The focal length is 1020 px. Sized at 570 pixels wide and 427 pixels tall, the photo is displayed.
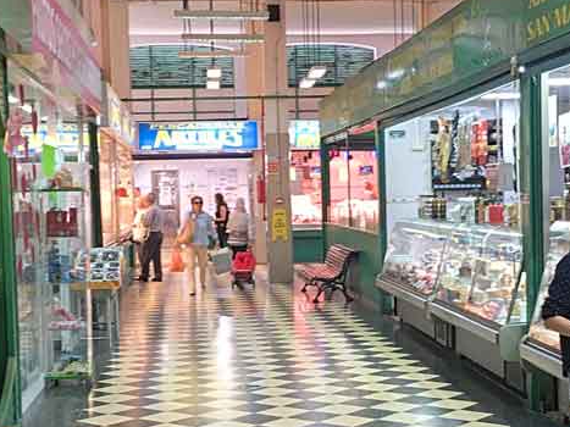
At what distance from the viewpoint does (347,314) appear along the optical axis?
13089 millimetres

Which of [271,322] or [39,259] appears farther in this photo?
[271,322]

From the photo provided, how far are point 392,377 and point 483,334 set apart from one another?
4.39 feet

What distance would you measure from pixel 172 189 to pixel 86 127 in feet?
54.5

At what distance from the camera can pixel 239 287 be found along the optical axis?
673 inches

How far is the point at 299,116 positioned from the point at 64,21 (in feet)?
58.4

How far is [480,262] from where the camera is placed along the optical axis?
8386 millimetres

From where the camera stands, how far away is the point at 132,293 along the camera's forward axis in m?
16.8

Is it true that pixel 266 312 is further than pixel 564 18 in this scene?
Yes

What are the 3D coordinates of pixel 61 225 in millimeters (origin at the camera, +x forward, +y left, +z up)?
(8651, 1858, -100)

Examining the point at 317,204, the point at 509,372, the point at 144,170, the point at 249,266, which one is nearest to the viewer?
the point at 509,372

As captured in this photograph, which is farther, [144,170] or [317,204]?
[144,170]

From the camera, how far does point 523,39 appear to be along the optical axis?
6.86 metres

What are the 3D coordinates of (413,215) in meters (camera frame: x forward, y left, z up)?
(11.90, -1.50, -0.02)

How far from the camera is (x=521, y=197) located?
7.11 metres

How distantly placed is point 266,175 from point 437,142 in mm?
7979

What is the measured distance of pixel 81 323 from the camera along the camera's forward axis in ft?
30.7

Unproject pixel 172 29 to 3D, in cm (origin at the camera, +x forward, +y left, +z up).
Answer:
(2539, 273, 450)

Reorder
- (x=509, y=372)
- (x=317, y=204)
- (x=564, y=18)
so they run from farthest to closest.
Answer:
(x=317, y=204) > (x=509, y=372) > (x=564, y=18)

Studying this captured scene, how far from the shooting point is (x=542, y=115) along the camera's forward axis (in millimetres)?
6847

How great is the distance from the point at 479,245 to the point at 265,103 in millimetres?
12005

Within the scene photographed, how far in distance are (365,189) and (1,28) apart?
9.55 m

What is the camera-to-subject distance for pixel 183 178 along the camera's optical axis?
2856 centimetres
